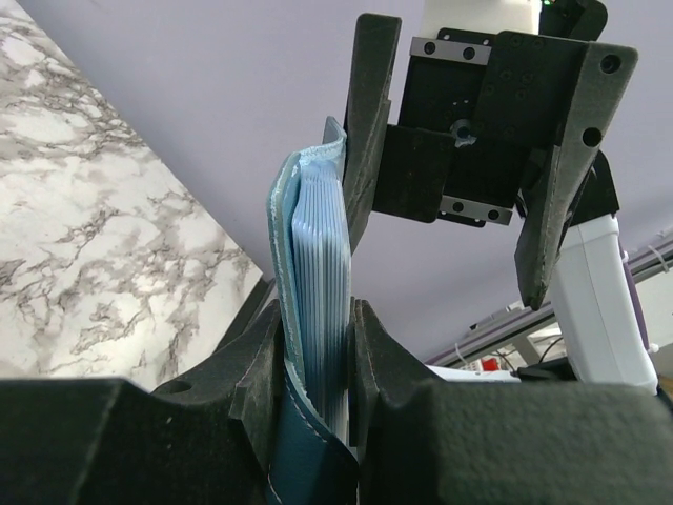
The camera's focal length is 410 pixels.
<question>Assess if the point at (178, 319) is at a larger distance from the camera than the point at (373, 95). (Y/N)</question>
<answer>Y</answer>
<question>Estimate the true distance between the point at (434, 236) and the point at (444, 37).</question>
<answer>48 centimeters</answer>
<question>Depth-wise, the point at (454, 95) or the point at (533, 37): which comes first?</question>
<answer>the point at (533, 37)</answer>
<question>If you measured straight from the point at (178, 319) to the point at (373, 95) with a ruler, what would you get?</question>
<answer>40 centimeters</answer>
